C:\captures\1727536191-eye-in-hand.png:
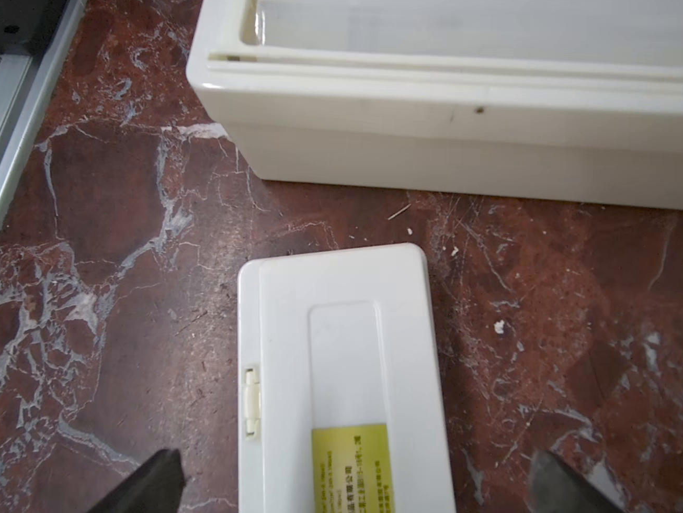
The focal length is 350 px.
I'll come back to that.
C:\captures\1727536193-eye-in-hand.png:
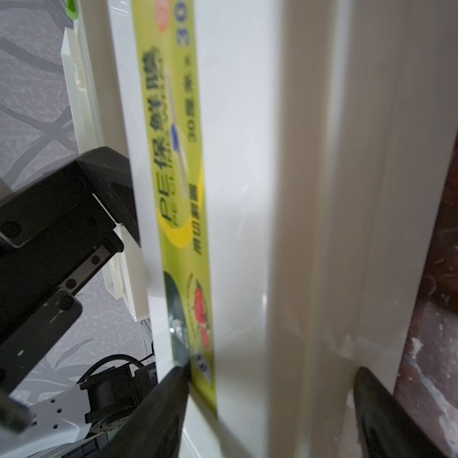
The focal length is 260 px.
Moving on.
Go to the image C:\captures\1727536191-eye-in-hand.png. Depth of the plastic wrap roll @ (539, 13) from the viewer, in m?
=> 0.135
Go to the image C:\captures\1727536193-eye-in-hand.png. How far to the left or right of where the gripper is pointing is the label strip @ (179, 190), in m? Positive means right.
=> -0.024
